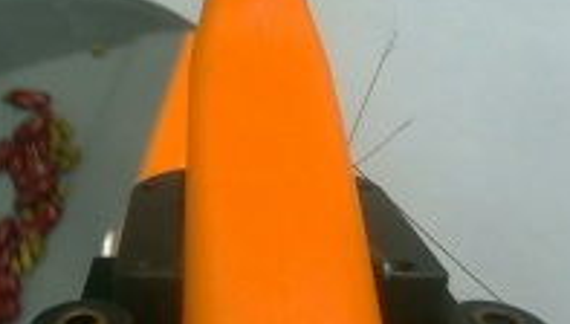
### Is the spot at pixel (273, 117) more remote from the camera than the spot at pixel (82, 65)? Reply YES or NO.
NO

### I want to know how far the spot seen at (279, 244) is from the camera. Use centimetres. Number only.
7.8

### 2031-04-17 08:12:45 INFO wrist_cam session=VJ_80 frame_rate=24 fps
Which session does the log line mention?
Session VJ_80

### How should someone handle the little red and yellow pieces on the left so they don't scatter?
Scoop them up gently together.

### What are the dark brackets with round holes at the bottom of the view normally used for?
They normally hold or mount other parts in place.

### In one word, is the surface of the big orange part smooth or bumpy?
Smooth

